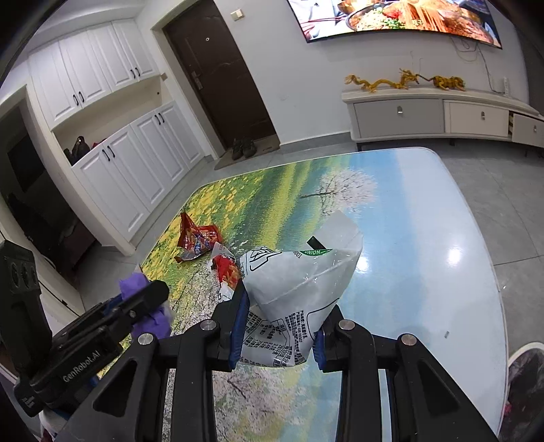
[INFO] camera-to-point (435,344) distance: 4.7 in
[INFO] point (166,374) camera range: 2.5 in
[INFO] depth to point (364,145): 47.1 in
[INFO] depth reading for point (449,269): 6.2 in
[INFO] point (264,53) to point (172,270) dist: 60.3 in
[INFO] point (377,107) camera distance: 37.1 in
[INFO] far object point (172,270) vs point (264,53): point (264,53)
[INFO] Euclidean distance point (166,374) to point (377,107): 52.1 in
